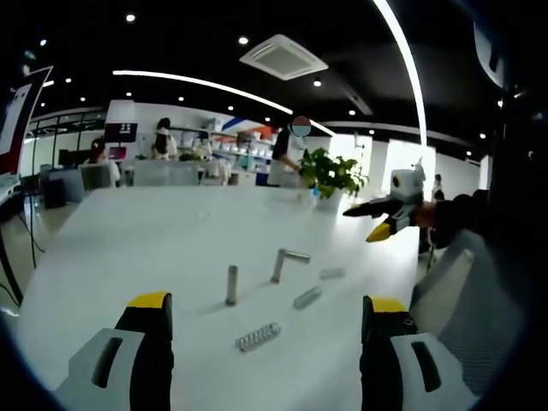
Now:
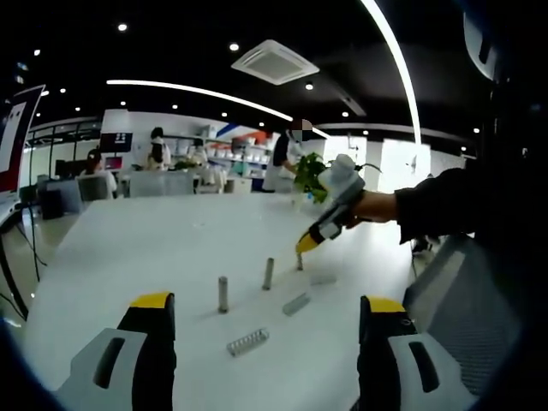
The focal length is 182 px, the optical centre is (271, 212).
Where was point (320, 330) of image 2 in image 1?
[332, 325]
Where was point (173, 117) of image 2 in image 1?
[179, 109]
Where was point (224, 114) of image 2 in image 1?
[231, 107]
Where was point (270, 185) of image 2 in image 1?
[275, 180]
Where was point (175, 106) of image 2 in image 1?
[181, 98]
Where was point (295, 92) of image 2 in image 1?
[303, 88]
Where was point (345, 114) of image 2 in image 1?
[352, 112]
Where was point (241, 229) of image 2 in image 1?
[247, 221]
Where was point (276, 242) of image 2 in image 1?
[282, 235]
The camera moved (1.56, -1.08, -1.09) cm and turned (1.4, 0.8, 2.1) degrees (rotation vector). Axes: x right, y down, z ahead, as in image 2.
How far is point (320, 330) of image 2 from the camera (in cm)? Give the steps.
Same point in image 1: (332, 325)
Lens distortion: too large to triangulate
Estimated depth ≈ 20.7 cm
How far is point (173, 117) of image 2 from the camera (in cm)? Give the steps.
Same point in image 1: (179, 109)
Lens distortion: too large to triangulate
Estimated depth ≈ 379.3 cm
